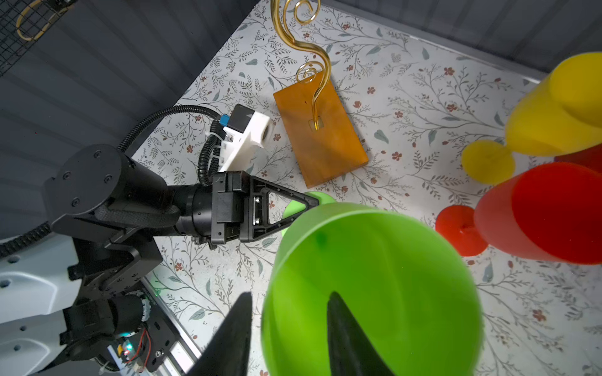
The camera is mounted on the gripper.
Which one's further back, point (x=487, y=355) or point (x=440, y=152)? Format: JSON
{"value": "point (x=440, y=152)"}
camera to point (x=184, y=353) distance pls
(in millimetres) Format: JSON
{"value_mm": 371}
Quick one: depth of point (x=69, y=85)? (in millimetres) Format: JSON
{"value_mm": 400}
Roughly how far is point (x=487, y=355) from point (x=440, y=152) in the actual scene? (in millimetres) Format: JSON
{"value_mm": 286}
At what distance from the camera does point (x=160, y=221) appear? (in millimetres) Format: JSON
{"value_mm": 208}
How far from the camera would you say point (x=178, y=26) is? (in millimetres) Format: JSON
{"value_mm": 494}
I want to know how far point (x=184, y=353) is from point (x=160, y=221). (in millimetres) Format: JSON
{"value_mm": 299}
